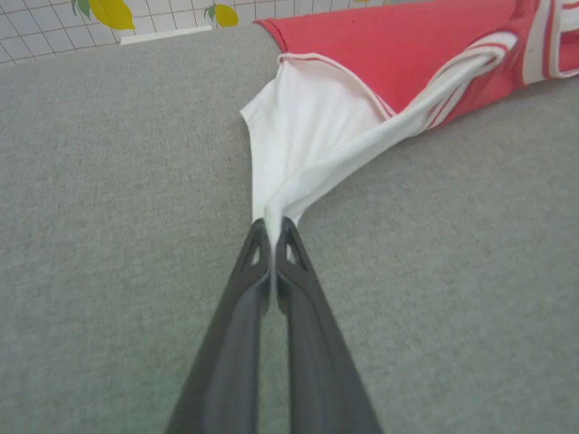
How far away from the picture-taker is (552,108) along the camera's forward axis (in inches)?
7.70

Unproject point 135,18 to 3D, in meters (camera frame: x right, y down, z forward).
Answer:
(-0.359, -0.465, 0.632)

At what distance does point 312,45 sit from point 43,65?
8.78 inches

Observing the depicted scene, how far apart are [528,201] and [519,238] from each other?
2.5 centimetres

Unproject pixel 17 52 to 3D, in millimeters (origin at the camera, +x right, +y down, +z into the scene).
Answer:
(-644, -392, 604)

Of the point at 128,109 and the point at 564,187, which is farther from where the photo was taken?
the point at 128,109

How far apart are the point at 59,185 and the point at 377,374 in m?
0.176

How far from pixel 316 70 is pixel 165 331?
6.98 inches

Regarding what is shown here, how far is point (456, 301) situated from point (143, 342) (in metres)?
0.126

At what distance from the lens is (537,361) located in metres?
0.117

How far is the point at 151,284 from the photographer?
0.121 m

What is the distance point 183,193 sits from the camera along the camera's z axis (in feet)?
0.476

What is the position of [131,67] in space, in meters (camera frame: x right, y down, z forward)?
(-0.121, -0.115, 0.211)

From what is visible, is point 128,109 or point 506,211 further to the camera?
point 128,109

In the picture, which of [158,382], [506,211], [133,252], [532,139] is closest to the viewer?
[158,382]

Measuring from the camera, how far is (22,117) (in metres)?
0.178

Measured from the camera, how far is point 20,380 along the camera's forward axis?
0.100 meters

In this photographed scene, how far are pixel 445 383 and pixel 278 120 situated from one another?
5.54 inches

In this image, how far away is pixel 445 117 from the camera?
0.577 feet

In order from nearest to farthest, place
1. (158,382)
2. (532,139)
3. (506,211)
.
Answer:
(158,382) → (506,211) → (532,139)

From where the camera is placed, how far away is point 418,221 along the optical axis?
0.144 m

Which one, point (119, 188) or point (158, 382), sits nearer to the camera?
point (158, 382)

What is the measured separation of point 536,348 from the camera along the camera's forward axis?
11.9 centimetres
